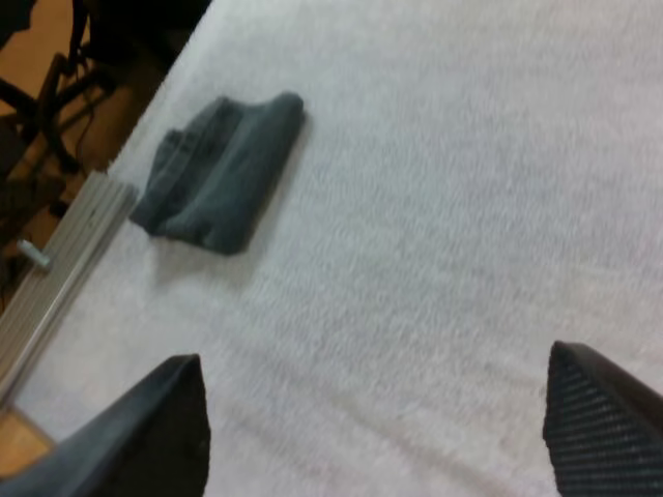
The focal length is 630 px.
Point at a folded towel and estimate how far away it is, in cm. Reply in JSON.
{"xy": [224, 171], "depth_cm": 59.9}
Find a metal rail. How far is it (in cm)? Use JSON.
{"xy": [62, 264], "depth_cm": 68.1}
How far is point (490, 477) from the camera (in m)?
0.384
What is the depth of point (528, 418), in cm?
38.8
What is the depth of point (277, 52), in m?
0.672
